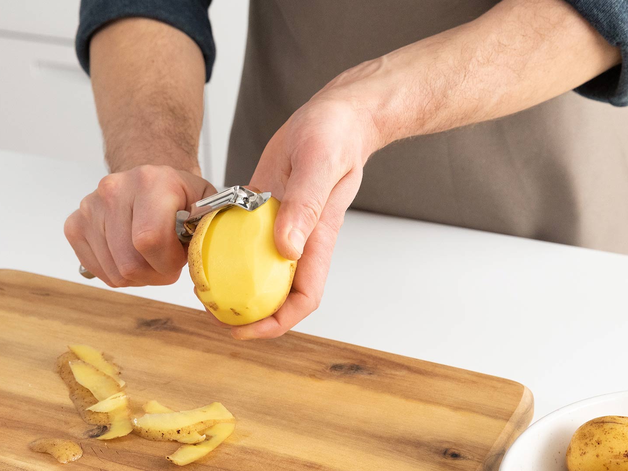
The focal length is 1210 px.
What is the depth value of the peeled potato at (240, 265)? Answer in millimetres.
Estimated at 882 mm.
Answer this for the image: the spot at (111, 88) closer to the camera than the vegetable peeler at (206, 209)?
Nope.
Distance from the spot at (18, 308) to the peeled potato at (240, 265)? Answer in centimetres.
Somewhere around 27.9 cm.
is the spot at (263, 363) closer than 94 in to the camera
Yep.
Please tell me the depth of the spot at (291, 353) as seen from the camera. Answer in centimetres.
Looks like 100.2 cm.
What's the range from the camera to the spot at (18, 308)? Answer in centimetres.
107.7 cm from the camera.
